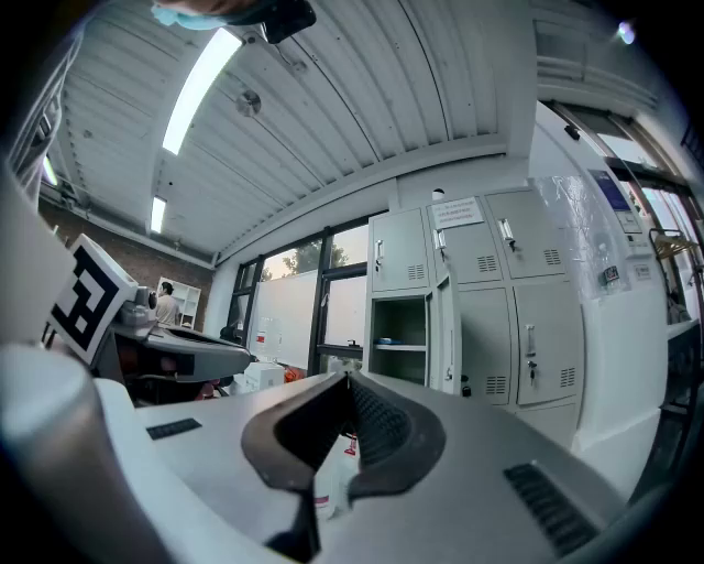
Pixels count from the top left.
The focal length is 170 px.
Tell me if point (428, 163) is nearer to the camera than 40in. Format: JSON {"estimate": false}
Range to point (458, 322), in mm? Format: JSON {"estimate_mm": 365}
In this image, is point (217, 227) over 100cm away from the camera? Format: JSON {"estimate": true}
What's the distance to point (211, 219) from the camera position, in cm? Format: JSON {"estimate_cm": 235.3}
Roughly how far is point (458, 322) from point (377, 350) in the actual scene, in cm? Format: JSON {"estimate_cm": 49.6}
